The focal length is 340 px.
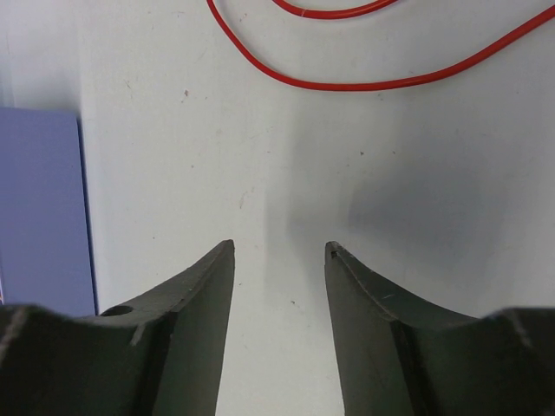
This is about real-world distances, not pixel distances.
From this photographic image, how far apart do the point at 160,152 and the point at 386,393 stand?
21.7 cm

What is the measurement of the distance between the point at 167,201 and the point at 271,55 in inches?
4.98

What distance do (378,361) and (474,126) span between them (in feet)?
0.319

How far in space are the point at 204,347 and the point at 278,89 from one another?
12.9 cm

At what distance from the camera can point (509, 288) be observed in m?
0.123

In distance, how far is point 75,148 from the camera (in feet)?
1.000

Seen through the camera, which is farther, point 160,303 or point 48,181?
point 48,181

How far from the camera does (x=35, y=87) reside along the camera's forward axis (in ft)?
1.182

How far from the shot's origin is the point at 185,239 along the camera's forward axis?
236 millimetres

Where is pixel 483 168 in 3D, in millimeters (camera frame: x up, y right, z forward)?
(15, 74, 123)

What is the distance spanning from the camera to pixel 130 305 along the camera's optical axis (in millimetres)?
80

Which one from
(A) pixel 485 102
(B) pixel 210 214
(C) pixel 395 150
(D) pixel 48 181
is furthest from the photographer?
(D) pixel 48 181

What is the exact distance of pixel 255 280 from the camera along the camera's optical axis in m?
0.200

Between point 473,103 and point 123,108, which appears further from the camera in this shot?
point 123,108

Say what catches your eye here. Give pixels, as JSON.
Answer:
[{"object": "red cable", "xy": [347, 85]}]

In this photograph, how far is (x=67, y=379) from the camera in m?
0.040

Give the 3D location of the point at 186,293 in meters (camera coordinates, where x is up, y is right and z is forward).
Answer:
(-0.022, -0.024, 0.087)

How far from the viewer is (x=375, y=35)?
141 mm
